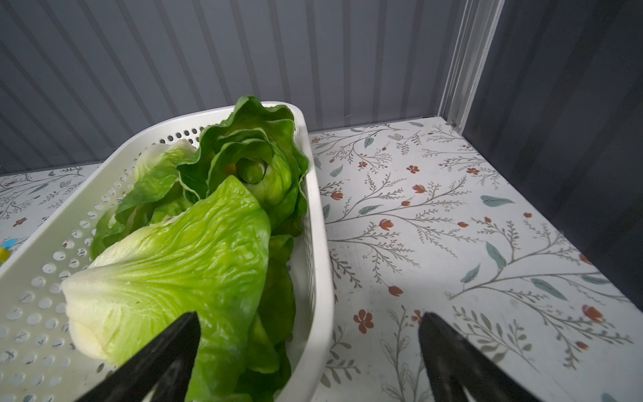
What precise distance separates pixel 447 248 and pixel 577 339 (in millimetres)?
97

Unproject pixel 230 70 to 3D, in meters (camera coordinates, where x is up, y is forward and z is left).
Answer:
(0.207, 0.395, 0.142)

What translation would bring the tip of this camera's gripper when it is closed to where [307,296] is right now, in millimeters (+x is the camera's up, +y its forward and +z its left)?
(-31, 104, 4)

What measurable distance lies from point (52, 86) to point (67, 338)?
450 millimetres

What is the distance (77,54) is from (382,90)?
526 millimetres

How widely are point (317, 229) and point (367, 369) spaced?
10.5 centimetres

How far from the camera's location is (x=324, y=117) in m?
0.45

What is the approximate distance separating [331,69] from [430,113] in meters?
0.21

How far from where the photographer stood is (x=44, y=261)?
0.19 metres

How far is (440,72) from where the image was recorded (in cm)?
40.3

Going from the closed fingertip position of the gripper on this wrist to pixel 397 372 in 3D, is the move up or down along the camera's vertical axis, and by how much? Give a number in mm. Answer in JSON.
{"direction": "down", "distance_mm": 67}

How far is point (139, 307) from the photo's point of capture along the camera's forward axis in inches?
5.32

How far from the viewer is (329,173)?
33.7 cm

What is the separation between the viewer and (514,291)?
0.625 ft

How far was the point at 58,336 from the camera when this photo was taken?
183mm

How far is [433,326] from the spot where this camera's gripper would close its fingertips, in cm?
4.7

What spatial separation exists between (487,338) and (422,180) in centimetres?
17.8

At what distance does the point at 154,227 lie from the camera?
16.8cm

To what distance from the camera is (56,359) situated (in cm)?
17.8

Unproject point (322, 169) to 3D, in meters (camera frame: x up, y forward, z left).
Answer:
(0.040, 0.346, -0.016)

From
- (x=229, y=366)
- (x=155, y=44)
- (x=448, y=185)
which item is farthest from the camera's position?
(x=155, y=44)

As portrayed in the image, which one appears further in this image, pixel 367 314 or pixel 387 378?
pixel 367 314

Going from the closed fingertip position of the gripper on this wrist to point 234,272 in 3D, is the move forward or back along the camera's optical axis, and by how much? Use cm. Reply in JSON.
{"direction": "forward", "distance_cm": 3.0}

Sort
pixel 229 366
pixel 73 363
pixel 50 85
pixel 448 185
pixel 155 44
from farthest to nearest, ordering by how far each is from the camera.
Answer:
pixel 50 85
pixel 155 44
pixel 448 185
pixel 73 363
pixel 229 366

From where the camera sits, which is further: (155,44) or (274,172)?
(155,44)

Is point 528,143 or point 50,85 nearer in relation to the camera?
point 528,143

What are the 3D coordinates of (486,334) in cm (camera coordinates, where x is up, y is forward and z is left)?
(-9.8, 17.2, -13.4)
